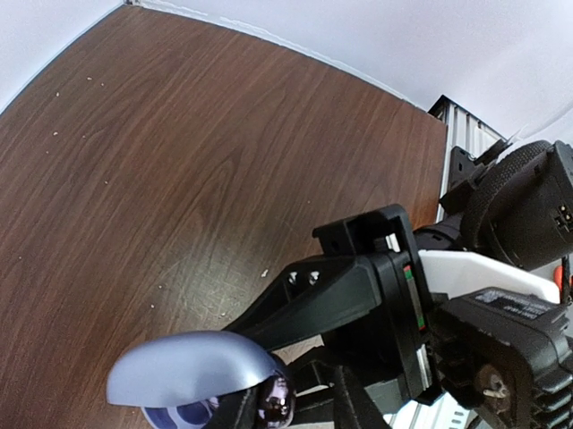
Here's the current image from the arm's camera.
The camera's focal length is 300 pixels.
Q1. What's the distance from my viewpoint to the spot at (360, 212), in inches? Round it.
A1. About 14 in.

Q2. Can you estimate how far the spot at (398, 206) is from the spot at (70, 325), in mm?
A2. That's roughly 336 mm.

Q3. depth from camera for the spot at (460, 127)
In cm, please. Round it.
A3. Looks like 48 cm.

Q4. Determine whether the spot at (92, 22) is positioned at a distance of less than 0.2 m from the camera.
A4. No.

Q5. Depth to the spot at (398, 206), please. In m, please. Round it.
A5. 0.12 m, roughly.

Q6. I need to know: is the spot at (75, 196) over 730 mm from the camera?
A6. No.

